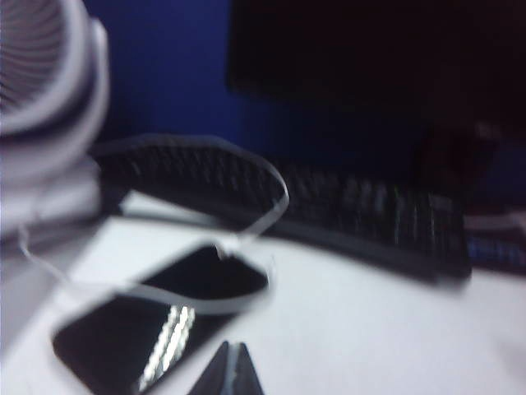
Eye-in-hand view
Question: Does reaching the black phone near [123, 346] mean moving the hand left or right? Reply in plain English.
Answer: Aligning the TCP with the black phone near [123, 346] requires a shift to the left.

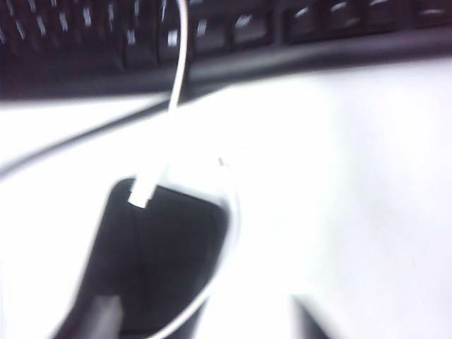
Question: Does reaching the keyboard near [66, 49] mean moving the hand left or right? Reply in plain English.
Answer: Aligning the TCP with the keyboard near [66, 49] requires a shift to the left.

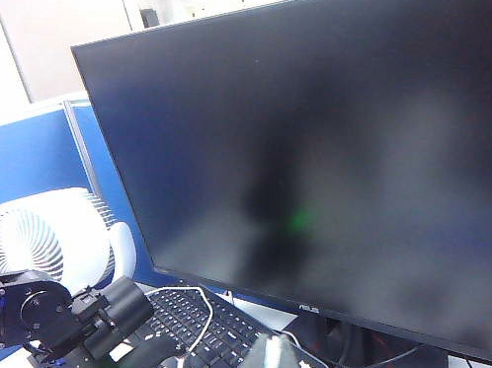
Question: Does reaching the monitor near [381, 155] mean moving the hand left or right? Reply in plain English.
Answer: Aligning the TCP with the monitor near [381, 155] requires a shift to the right.

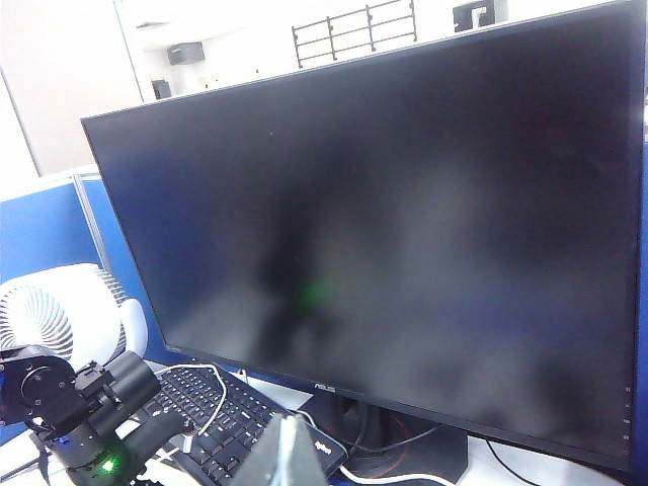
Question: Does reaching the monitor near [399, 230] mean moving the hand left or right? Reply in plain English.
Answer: Aligning the TCP with the monitor near [399, 230] requires a shift to the right.

